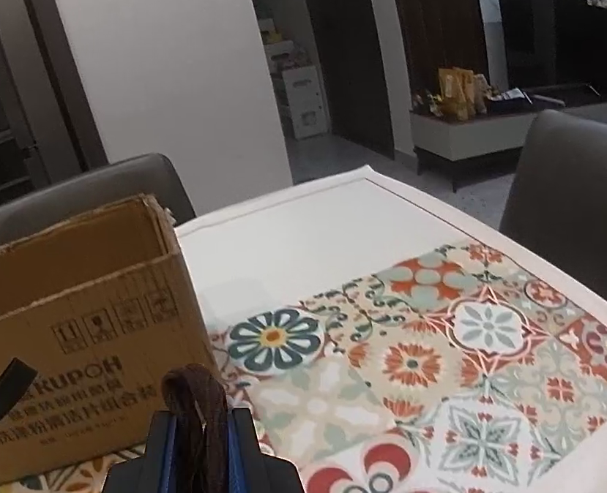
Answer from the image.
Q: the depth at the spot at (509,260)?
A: Estimated at 0.490 meters.
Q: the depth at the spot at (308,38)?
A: Estimated at 3.503 meters.
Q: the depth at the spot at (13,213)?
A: Estimated at 0.644 meters.
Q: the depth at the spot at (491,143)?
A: Estimated at 2.398 meters.
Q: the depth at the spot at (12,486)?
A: Estimated at 0.278 meters.
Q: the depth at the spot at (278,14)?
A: Estimated at 3.585 meters.
